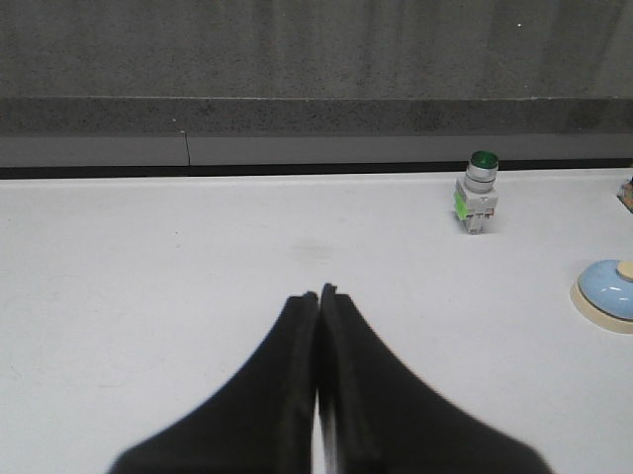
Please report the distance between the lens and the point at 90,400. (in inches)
~13.1 inches.
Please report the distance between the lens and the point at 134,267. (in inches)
~17.1 inches.
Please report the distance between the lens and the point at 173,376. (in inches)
~13.8 inches.
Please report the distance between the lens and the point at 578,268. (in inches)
~18.1 inches.
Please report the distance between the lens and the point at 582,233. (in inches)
~19.7 inches.
